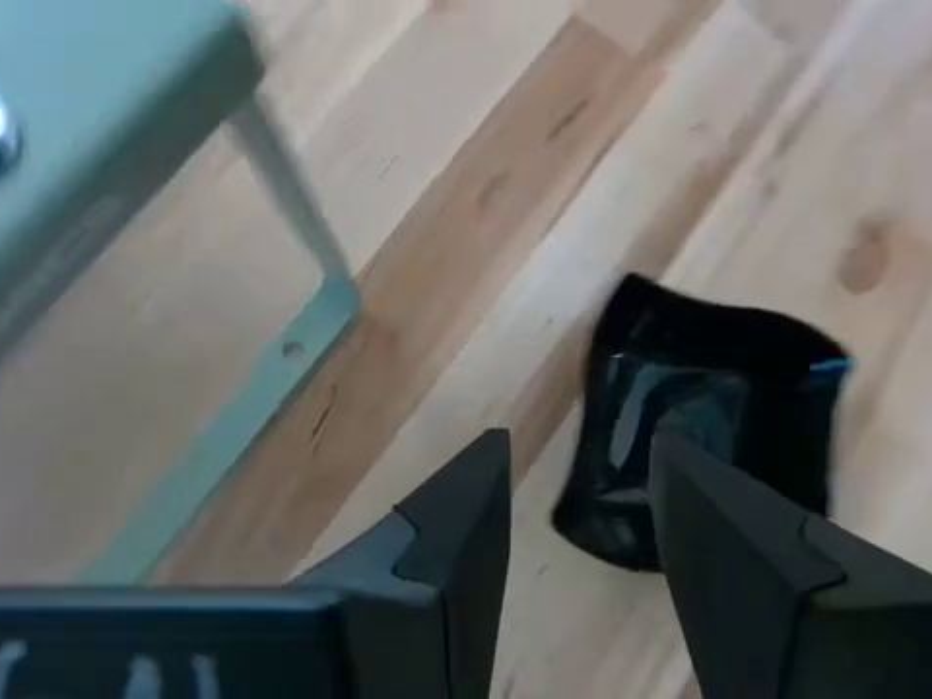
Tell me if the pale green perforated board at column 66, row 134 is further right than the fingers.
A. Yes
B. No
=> B.
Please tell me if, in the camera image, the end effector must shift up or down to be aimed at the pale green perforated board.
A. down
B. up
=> B.
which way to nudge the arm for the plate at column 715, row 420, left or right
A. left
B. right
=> B.
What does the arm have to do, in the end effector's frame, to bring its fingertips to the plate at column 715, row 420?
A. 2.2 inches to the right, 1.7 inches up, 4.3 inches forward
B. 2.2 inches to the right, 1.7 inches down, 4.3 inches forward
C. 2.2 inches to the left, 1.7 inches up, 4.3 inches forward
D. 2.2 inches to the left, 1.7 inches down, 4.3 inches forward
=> B.
